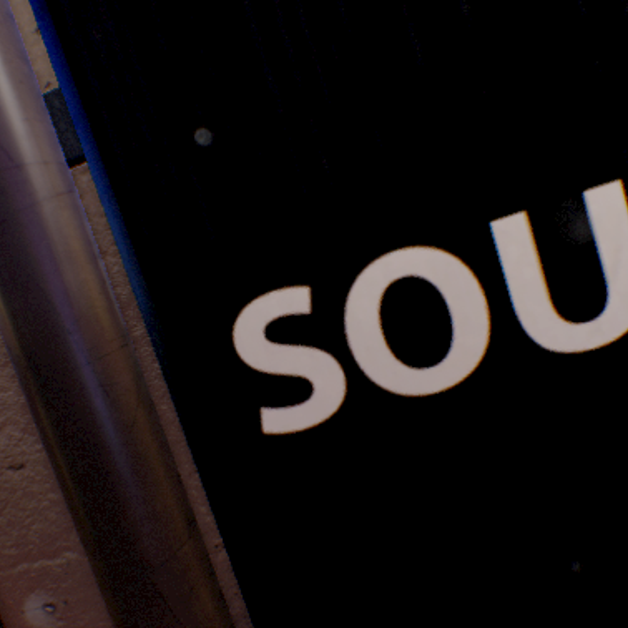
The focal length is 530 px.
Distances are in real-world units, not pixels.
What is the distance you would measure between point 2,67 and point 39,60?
0.36m

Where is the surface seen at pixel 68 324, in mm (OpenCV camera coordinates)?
(-403, 19, 835)

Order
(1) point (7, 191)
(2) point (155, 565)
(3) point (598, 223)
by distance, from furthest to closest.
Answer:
(3) point (598, 223) > (2) point (155, 565) > (1) point (7, 191)

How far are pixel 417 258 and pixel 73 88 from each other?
71cm

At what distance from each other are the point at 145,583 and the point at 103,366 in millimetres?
379

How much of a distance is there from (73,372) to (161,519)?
296mm

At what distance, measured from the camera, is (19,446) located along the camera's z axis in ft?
4.06

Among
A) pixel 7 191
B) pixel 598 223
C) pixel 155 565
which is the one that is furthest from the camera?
pixel 598 223

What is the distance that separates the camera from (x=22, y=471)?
1.24m

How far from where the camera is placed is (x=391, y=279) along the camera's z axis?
0.97 m

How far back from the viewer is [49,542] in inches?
49.7

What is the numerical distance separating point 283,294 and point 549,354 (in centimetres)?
48

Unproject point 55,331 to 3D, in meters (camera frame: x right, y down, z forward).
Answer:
(-0.42, 0.03, 0.83)

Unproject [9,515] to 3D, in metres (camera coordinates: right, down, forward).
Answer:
(-0.77, 0.51, 1.26)

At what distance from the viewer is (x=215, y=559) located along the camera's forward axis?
49.2 inches

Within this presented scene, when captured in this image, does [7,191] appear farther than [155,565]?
No

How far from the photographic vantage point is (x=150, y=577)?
34.3 inches

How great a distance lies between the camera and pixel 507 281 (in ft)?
3.14

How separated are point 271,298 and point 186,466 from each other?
1.68 feet

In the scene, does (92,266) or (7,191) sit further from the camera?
(92,266)

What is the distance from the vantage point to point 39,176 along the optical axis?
2.74ft

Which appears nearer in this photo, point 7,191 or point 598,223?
point 7,191

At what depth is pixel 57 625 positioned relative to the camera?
1.29 metres
